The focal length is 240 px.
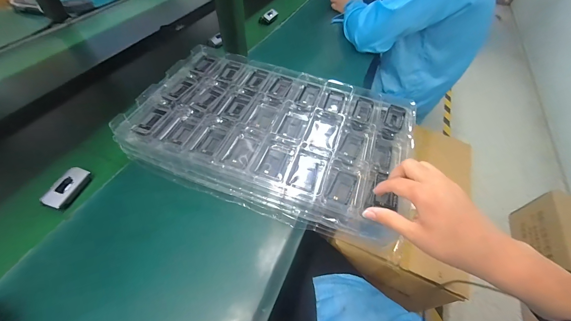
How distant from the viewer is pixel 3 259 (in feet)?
1.624

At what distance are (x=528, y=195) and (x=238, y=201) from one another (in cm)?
162.9

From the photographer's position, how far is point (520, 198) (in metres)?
1.306

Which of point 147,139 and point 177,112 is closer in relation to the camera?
point 147,139

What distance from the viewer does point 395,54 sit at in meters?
0.838

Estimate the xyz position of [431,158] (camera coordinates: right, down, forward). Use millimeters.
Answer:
(463, -6, 778)

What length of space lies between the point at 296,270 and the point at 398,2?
0.720 metres

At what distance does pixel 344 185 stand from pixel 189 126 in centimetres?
31.4

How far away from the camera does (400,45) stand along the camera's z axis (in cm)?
81.1

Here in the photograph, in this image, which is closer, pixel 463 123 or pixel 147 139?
pixel 147 139

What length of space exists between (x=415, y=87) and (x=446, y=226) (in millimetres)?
777

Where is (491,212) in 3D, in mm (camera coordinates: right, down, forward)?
(1134, 287, 1347)

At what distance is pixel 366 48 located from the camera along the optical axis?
73.6cm

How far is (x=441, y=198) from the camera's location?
0.275 meters

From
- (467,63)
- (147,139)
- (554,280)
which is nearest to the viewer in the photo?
(554,280)

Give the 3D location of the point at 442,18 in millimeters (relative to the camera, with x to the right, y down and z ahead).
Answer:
(453, -408, 704)

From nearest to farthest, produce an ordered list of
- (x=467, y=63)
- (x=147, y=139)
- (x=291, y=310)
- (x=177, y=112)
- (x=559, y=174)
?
1. (x=147, y=139)
2. (x=177, y=112)
3. (x=291, y=310)
4. (x=467, y=63)
5. (x=559, y=174)

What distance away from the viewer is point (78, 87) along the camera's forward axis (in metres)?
0.770

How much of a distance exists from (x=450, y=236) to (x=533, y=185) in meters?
1.545

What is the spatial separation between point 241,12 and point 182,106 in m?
0.261

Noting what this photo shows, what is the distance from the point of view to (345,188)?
0.411m

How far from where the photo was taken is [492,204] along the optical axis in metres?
1.346
